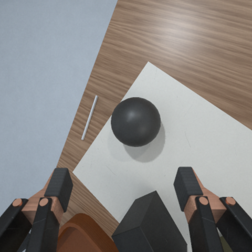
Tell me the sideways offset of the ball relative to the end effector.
right 1.5 centimetres

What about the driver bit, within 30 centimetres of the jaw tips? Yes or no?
yes

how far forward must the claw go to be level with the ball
7.8 centimetres

